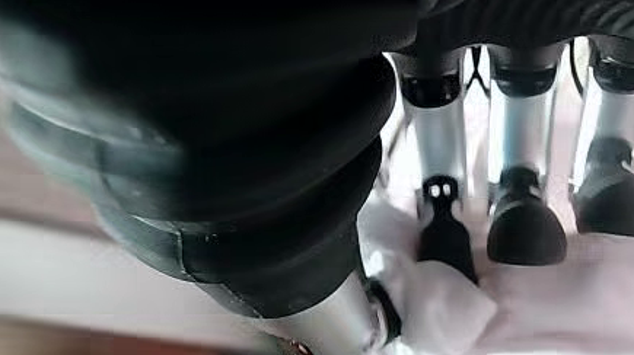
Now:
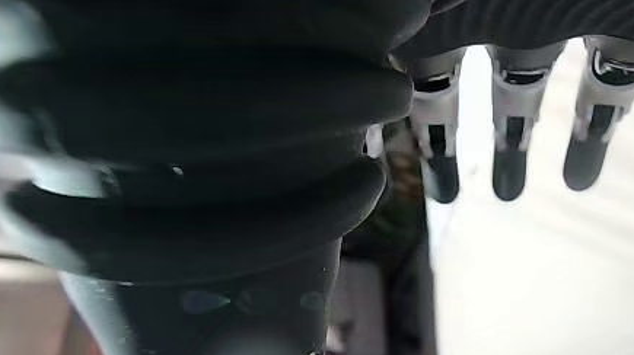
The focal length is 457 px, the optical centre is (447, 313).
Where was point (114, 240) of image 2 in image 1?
on the gripper
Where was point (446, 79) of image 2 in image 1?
on the gripper
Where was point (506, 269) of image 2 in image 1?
out of view
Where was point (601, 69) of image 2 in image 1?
on the gripper
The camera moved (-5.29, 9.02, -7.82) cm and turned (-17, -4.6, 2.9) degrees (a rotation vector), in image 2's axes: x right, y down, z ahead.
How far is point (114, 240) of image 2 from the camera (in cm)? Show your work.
In image 1: it moves with the camera, so can't triangulate
Depth ≈ 4.7 cm
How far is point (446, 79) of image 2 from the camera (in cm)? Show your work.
In image 1: it moves with the camera, so can't triangulate
Depth ≈ 13.5 cm
